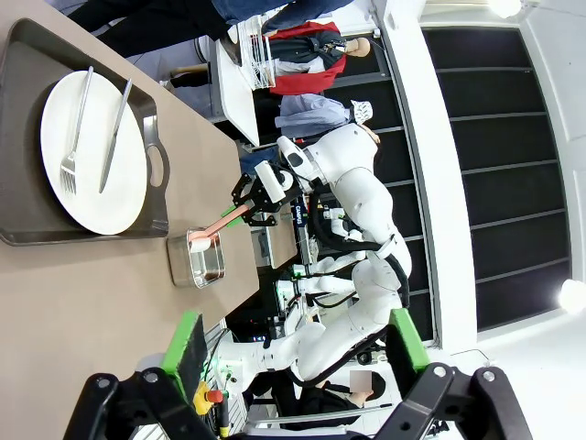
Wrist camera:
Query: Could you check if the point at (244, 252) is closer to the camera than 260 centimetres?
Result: Yes
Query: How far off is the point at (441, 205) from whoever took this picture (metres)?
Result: 4.367 metres
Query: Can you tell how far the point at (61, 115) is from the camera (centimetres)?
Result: 35.6 centimetres
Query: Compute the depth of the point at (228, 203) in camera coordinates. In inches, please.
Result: 42.7 inches
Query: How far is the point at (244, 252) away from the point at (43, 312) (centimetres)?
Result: 87.8 centimetres
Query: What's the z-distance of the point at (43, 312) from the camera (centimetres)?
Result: 30.5 centimetres
